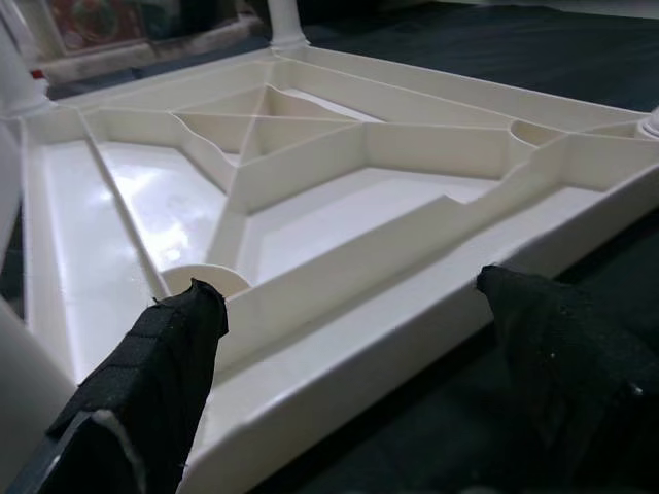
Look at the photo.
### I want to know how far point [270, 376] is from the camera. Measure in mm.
156 mm

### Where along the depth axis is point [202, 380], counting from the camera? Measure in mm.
87 mm

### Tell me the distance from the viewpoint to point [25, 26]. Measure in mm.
918 mm

